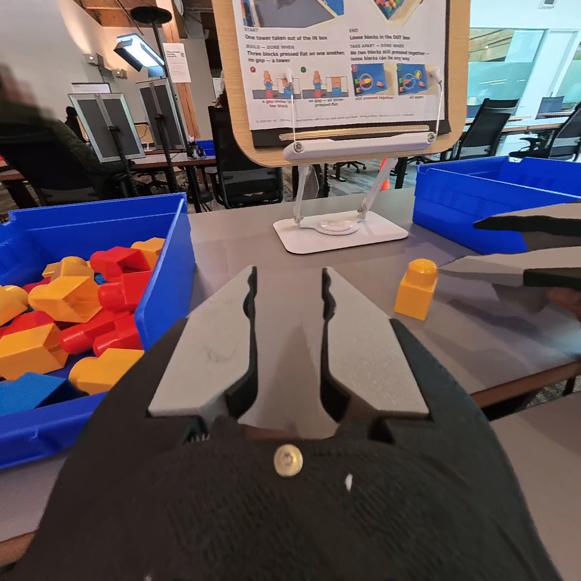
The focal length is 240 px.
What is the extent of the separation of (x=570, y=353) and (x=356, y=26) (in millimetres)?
431

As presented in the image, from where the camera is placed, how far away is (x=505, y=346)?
0.225 m

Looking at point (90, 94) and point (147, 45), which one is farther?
point (147, 45)

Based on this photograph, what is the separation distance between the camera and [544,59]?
460.2 centimetres

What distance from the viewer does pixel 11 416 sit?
13.8cm

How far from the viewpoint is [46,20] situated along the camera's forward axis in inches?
169.00

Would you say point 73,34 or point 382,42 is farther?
point 73,34

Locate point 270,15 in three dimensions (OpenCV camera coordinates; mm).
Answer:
(-24, -325, 288)

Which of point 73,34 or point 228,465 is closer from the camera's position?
point 228,465

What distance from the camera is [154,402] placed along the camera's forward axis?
2.53 inches

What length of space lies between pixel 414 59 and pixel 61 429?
52.4 centimetres

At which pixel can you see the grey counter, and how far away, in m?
(283, 330), 0.256 m

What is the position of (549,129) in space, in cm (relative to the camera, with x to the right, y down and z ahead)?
(306.0, -190.0, 288.5)

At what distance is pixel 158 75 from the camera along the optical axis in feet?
7.184

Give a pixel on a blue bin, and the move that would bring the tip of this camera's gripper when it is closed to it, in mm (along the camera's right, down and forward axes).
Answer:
[163,283], offset (-89, 10, 18)

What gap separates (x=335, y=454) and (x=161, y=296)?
15.1 cm

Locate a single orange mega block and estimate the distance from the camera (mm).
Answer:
(415, 289), 243 mm

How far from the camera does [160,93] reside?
1.257 meters

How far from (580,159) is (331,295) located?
534.0 centimetres

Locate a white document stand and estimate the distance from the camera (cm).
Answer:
[341, 232], 44.2 cm

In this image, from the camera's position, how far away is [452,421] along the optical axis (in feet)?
0.198
